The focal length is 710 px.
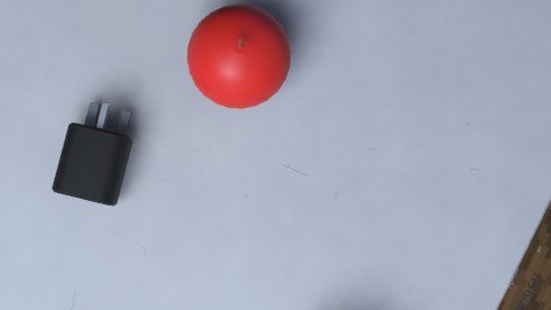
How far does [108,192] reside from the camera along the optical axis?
43.8 cm

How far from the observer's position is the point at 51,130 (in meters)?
0.468

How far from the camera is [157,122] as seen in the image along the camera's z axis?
474 mm

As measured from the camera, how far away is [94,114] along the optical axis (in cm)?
46.3

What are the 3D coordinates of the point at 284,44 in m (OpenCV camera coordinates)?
(0.005, -0.068, 0.436)

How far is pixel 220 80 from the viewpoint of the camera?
16.74 inches

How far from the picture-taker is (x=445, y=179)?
0.486 meters

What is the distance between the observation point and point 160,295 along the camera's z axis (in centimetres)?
46.6

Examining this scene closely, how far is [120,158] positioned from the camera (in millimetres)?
442

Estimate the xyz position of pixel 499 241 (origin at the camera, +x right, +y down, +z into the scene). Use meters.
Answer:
(0.147, 0.057, 0.486)

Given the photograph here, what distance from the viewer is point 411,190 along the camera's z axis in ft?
1.588

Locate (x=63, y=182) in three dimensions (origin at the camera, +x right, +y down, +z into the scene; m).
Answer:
(-0.133, 0.017, 0.435)
